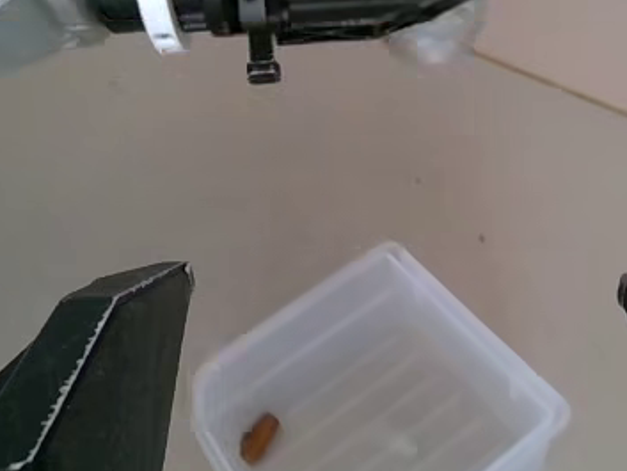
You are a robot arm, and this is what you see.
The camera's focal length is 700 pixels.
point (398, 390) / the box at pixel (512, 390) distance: 44 millimetres
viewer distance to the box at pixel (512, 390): 266 millimetres
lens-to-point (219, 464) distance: 281 millimetres
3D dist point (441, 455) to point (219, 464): 87 millimetres
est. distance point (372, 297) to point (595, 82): 173 millimetres
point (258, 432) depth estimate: 279 millimetres
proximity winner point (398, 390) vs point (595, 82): point (398, 390)
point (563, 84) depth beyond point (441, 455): 110 millimetres
